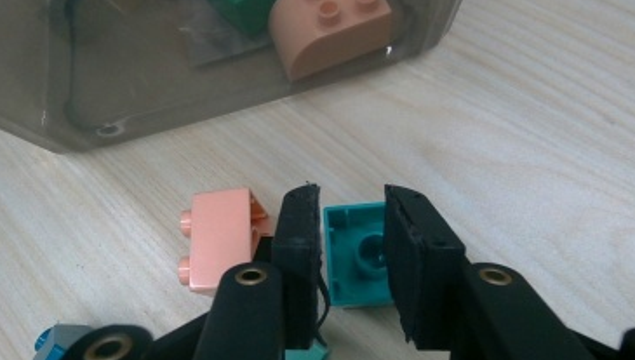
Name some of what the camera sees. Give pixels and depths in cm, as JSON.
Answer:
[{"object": "peach brick", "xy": [221, 239], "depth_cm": 11.7}, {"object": "teal brick", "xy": [360, 263], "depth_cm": 11.4}]

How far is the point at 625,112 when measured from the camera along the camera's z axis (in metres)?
0.154

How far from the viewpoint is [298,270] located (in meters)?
0.074

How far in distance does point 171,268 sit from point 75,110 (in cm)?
9.4

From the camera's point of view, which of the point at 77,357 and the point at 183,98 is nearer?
the point at 77,357

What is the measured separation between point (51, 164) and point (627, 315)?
9.34 inches

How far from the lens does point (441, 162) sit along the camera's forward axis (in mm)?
153

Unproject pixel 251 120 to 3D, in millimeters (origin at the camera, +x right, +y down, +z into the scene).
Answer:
(-29, -26, 170)

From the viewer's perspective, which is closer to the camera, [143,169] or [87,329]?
[87,329]

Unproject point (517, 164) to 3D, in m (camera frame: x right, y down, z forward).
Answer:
(0.080, -0.006, 0.150)

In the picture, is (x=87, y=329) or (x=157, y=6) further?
(x=157, y=6)

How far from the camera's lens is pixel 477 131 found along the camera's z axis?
157mm

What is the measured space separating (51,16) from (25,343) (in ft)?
0.558

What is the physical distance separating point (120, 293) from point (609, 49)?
0.753 ft

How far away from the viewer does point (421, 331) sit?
0.076 metres

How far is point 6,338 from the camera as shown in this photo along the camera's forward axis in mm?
144

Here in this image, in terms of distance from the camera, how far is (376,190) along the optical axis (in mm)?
152

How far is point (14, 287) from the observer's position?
0.151m
